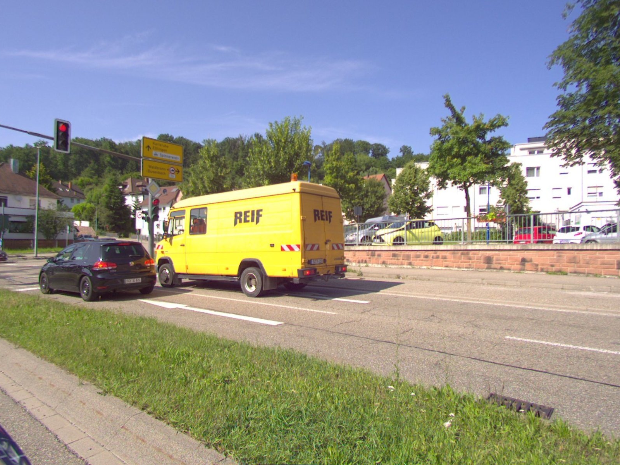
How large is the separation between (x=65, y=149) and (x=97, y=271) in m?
9.86

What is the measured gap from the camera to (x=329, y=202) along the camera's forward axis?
9943mm

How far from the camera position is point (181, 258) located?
11.4 metres

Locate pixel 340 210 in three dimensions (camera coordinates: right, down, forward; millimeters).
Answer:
(790, -579, 10313)

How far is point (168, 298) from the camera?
9689mm

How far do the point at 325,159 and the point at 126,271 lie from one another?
19.8 m

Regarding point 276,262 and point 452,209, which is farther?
point 452,209

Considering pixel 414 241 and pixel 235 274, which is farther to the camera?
pixel 414 241

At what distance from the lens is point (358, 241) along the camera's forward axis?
17775 mm

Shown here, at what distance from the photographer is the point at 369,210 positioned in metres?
51.9

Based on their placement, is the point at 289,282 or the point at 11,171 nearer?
the point at 289,282

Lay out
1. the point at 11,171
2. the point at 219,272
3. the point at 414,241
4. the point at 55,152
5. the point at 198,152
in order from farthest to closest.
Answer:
the point at 11,171 → the point at 198,152 → the point at 414,241 → the point at 55,152 → the point at 219,272

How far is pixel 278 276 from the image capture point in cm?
921

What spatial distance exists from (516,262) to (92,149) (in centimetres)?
1788

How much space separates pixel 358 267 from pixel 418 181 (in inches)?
977

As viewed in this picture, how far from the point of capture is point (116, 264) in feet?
30.2

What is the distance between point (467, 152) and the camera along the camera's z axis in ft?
53.0

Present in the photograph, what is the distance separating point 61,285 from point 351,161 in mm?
21329

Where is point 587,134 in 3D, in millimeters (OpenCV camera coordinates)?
(17562, -6021, 25300)

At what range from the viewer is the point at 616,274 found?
1214 cm

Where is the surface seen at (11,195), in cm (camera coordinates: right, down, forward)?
(-4067, -490, 5080)

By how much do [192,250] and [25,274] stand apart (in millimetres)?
12143

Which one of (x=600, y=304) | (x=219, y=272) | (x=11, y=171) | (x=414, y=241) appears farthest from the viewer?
(x=11, y=171)
